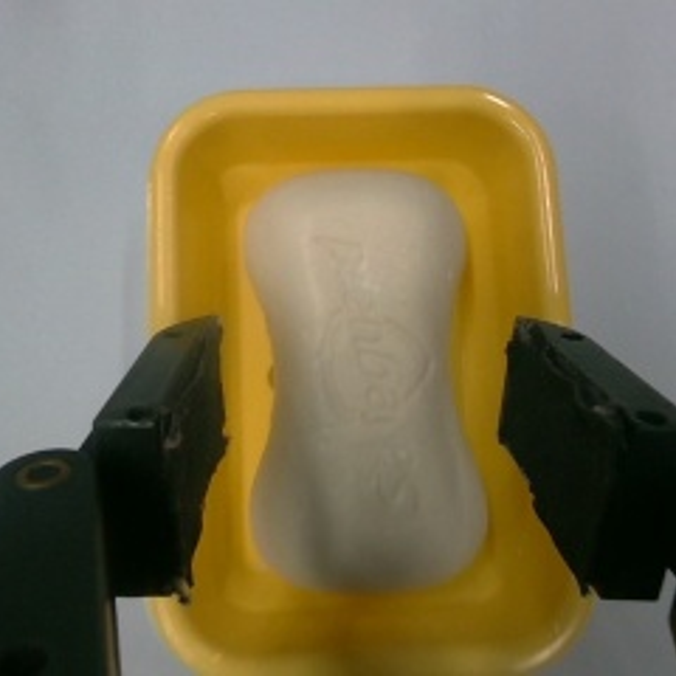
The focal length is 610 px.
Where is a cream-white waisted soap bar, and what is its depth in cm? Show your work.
Position in the image: (364, 409)
Endpoints: (358, 167), (371, 589)
Apparent size = sqrt((371 - 358)**2 + (589 - 167)**2) = 422 px
Actual size ~ 9.0 cm
Depth = focal length * actual size / apparent size = 610 * 9.0 / 422 = 13.0 cm
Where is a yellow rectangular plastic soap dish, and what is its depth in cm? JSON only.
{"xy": [187, 181], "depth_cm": 14.5}
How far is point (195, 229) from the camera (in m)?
0.15
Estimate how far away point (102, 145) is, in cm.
17.7
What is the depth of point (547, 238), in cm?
13.8
